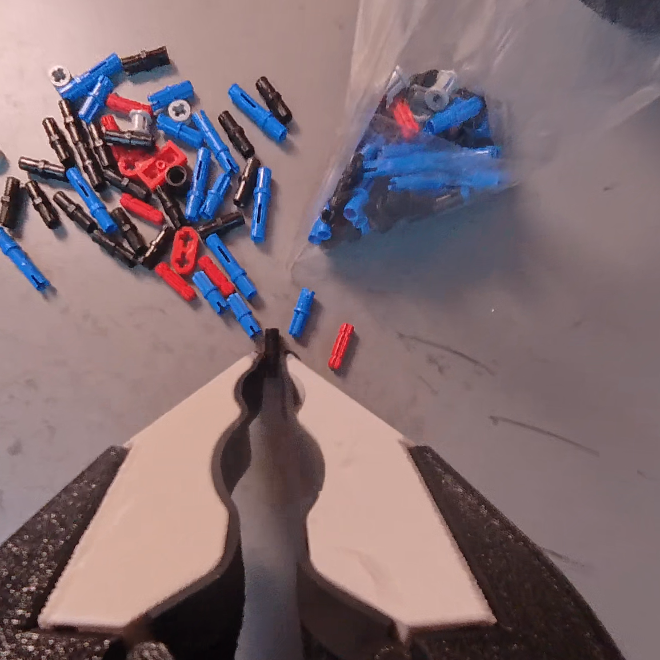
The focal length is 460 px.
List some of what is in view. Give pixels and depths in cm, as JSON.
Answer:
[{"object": "bag", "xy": [444, 39], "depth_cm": 11.6}, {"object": "small black pin", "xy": [273, 343], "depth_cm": 15.2}]

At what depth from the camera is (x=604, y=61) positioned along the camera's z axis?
0.107 metres

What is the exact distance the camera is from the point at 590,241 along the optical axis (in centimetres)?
17.5

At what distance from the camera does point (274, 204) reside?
16.7cm

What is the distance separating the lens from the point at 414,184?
0.477 ft

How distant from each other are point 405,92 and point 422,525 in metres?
0.110

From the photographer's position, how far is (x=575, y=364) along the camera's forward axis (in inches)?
6.46

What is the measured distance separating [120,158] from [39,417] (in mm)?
91

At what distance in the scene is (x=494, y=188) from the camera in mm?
170

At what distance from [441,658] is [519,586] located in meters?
0.018

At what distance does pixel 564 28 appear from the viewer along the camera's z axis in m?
0.108

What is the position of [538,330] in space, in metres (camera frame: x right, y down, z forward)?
(0.069, 0.003, 0.166)

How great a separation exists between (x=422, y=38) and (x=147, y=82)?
0.092m

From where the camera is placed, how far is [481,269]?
0.169m

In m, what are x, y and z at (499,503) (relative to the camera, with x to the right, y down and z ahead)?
(0.055, 0.059, 0.150)
